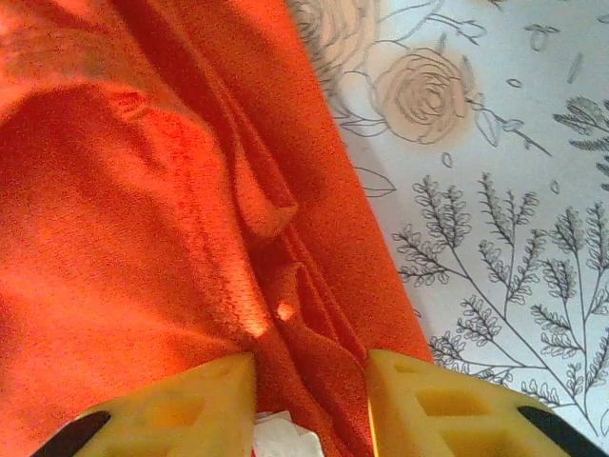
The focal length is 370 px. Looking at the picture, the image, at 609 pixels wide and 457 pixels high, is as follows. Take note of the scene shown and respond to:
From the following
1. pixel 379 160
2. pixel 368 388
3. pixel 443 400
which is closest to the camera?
pixel 443 400

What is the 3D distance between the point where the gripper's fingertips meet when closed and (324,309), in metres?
0.01

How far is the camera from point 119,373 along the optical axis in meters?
0.10

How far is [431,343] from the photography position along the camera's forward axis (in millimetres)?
127

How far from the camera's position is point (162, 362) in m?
0.09

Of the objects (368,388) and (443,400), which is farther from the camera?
(368,388)

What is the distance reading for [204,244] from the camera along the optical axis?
0.09 m

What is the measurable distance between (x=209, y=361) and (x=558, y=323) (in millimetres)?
119

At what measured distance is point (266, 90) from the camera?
0.10 m

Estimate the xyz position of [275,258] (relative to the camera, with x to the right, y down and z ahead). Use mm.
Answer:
(-8, 8, 94)

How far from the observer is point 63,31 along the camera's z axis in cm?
7.9

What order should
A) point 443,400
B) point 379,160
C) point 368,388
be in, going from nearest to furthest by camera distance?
point 443,400 → point 368,388 → point 379,160

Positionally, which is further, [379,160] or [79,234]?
[379,160]

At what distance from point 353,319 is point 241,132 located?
2.30 inches

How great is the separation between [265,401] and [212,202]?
4.9 centimetres

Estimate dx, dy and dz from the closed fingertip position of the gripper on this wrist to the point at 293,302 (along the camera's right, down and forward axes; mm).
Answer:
(-4, -18, -5)

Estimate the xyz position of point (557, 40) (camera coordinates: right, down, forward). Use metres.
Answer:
(0.074, -0.056, 0.109)

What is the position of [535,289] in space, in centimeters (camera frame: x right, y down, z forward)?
(7.8, 2.1, 12.6)

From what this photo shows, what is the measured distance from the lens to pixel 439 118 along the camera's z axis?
11.1 centimetres

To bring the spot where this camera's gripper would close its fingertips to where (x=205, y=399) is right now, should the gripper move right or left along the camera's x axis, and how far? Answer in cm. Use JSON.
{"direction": "left", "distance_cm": 2.0}

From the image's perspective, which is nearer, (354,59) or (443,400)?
(443,400)

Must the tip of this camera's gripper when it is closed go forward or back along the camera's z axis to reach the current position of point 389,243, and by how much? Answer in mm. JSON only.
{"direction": "forward", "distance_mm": 25}

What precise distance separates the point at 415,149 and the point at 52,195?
0.10m

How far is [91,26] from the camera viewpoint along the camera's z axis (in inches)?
3.25

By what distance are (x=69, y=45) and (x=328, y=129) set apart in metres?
0.06

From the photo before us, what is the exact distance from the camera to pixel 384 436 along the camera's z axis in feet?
0.25
